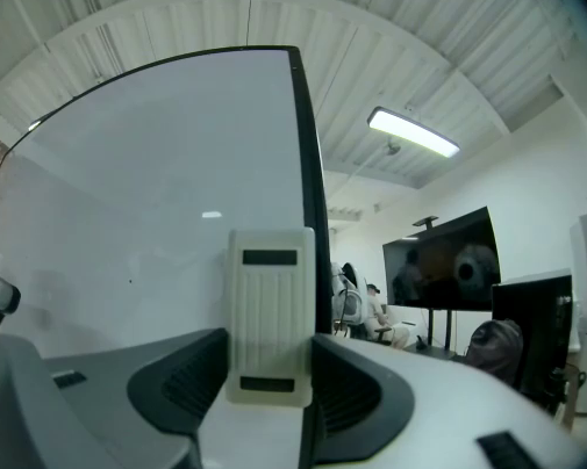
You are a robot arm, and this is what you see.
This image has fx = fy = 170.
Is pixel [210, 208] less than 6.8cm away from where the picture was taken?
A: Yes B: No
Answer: B
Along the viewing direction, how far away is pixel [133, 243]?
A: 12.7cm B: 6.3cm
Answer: A
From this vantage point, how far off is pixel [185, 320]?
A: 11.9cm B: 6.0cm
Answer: A
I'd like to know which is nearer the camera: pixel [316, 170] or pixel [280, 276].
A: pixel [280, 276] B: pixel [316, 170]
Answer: A
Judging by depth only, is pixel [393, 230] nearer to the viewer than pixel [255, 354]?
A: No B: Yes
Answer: A
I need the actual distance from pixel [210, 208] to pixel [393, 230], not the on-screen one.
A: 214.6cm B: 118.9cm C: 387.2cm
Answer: C
